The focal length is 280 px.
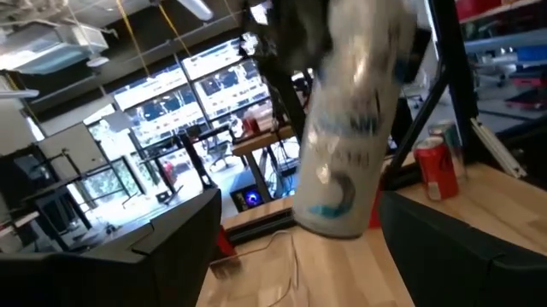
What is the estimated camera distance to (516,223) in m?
0.439

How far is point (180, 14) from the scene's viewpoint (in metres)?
4.059

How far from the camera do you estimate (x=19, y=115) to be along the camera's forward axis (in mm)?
4189

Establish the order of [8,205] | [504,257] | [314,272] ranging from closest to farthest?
1. [504,257]
2. [314,272]
3. [8,205]

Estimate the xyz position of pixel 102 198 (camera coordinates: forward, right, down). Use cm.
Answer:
(439.9, -277.6, 67.6)

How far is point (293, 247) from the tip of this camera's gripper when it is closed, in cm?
54.2

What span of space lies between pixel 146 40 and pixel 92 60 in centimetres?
89.3

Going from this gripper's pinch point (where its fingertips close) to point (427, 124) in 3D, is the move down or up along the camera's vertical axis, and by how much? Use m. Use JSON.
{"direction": "up", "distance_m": 0.089}

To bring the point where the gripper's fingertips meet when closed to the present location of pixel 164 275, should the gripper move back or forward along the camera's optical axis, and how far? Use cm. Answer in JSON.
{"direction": "back", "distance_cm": 4.6}

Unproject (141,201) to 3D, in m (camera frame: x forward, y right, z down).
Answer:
(4.538, -2.221, 0.751)

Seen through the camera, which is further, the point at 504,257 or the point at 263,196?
the point at 263,196

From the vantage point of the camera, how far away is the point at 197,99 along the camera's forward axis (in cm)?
427.4

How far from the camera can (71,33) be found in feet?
11.530

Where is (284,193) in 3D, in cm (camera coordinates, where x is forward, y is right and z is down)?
(268.2, 7.6, 35.8)

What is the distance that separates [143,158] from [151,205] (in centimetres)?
77.8

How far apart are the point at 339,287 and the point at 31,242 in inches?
148.51

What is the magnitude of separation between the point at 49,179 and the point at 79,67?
1806 mm

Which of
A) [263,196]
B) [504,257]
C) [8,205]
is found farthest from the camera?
[8,205]

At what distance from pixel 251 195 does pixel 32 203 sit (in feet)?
9.225

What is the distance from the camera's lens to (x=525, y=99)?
8.442ft

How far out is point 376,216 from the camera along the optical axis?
0.555 metres

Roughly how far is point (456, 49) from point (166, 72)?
4395mm

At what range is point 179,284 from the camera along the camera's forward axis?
0.233ft

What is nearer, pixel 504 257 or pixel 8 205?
pixel 504 257

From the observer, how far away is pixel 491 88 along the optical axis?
311.4 centimetres

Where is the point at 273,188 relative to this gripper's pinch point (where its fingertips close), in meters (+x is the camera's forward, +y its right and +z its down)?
(2.543, -0.041, 0.286)

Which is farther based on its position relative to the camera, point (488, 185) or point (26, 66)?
point (26, 66)
